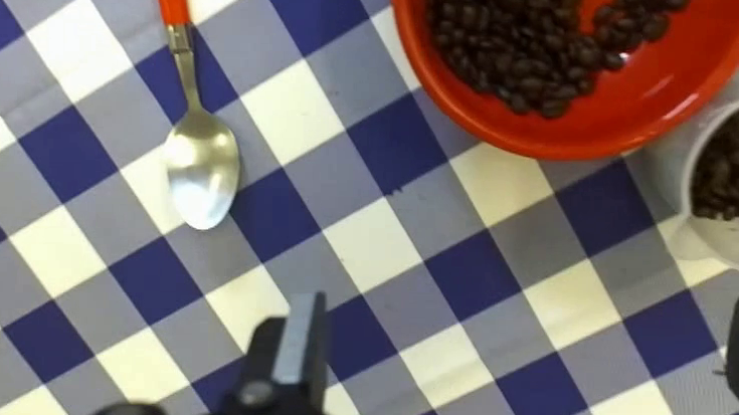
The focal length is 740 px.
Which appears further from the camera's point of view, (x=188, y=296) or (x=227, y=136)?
(x=188, y=296)

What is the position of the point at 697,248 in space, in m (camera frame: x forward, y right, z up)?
(0.394, 0.177, -0.022)

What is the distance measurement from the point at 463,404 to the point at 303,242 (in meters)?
0.136

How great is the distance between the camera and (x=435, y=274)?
41.3 centimetres

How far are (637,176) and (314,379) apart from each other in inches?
12.06

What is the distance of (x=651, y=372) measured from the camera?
418mm

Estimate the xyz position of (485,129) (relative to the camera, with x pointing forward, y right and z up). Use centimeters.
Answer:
(33.1, 5.2, 3.5)

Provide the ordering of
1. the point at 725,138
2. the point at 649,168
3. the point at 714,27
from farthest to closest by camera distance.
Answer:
the point at 649,168, the point at 725,138, the point at 714,27

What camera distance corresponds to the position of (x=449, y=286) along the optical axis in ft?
1.361

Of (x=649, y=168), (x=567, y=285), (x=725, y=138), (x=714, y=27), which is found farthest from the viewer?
(x=567, y=285)

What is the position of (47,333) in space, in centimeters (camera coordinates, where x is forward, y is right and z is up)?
(44.5, -19.3, -7.6)

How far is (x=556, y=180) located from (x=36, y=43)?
11.25 inches

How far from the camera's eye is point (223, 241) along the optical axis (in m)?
0.419

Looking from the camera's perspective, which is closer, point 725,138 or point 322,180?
point 725,138

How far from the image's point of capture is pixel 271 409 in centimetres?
11.2

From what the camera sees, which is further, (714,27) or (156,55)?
(156,55)

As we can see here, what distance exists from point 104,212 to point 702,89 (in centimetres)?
31.5

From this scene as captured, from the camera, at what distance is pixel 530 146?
12.93 inches

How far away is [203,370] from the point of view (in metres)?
0.442

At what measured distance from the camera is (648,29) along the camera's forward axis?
1.158 ft

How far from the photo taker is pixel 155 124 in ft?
1.328

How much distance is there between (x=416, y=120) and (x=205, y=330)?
0.576ft

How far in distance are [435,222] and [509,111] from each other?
0.254ft
